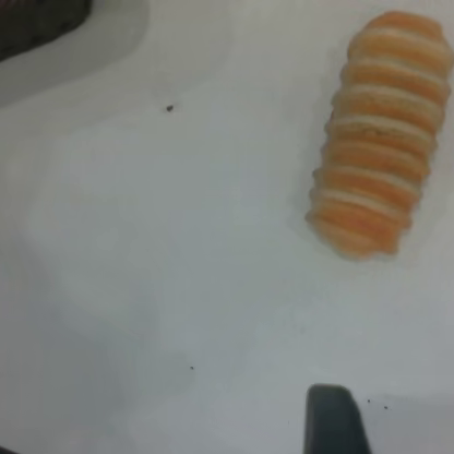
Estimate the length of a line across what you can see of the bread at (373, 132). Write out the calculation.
True span ≈ 6.3 cm
Endpoints: (328, 121), (436, 149)
Span in the image = √((436 − 328)² + (149 − 121)²) = 112 px
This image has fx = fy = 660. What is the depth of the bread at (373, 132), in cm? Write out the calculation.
Depth = focal length × true span / span in the image = 660 × 6.3 / 112 = 37.1 cm
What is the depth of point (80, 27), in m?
0.480
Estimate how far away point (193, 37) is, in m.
0.460
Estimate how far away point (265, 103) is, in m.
0.438
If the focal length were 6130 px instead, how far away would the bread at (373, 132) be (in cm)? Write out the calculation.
Depth = focal length × true span / span in the image = 6130 × 6.3 / 112 = 344.8 cm
